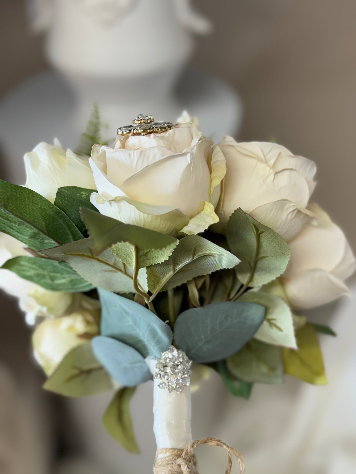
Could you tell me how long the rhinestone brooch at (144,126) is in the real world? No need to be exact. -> ~4 cm
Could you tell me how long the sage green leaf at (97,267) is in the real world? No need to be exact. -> ~7 cm
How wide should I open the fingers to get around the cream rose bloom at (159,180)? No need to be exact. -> ~8 cm
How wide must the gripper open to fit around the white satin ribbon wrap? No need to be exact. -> ~3 cm
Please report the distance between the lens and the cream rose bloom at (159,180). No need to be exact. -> ~38 cm
